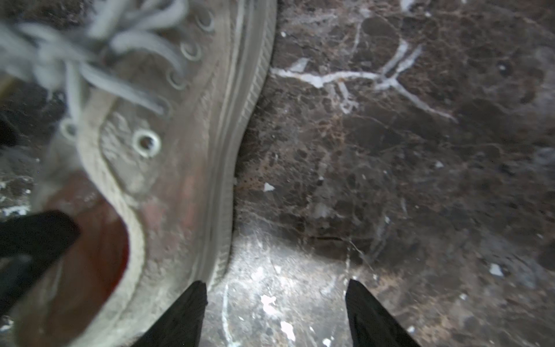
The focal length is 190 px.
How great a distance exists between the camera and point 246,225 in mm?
149

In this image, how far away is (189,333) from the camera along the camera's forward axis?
0.252ft

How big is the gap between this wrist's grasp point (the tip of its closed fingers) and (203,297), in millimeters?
34

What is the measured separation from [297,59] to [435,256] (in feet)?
0.504

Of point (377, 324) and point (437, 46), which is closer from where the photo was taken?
point (377, 324)

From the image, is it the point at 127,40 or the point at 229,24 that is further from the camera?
the point at 229,24

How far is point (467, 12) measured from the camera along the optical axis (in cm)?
11.8

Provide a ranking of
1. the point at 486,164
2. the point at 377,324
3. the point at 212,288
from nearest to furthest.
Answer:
1. the point at 377,324
2. the point at 486,164
3. the point at 212,288

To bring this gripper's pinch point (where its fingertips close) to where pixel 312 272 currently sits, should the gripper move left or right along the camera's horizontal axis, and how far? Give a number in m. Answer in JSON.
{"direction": "right", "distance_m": 0.027}

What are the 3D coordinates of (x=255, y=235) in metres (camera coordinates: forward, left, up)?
(0.147, 0.014, -0.040)

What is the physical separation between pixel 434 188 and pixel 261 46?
5.68 inches

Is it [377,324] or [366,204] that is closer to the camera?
[377,324]

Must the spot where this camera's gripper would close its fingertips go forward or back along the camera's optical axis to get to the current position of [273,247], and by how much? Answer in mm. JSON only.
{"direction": "forward", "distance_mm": 50}

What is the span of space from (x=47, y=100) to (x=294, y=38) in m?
0.229

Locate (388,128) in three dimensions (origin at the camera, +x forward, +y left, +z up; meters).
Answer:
(0.128, -0.075, 0.031)

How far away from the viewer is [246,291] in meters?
0.150

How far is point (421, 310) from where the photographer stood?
0.420 ft

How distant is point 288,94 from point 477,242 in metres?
0.150

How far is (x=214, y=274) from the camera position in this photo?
0.145 m

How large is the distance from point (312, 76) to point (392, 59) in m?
0.052

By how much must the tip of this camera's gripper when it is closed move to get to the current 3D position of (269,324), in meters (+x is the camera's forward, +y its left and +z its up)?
(0.052, 0.004, -0.052)

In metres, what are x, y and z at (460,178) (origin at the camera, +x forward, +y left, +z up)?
(0.122, -0.117, 0.000)

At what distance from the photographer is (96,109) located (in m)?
0.074

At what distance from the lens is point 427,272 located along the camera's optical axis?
0.416ft

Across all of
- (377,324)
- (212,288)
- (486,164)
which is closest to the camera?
(377,324)

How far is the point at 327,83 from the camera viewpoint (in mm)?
135

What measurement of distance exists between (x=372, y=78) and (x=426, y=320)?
6.03 inches
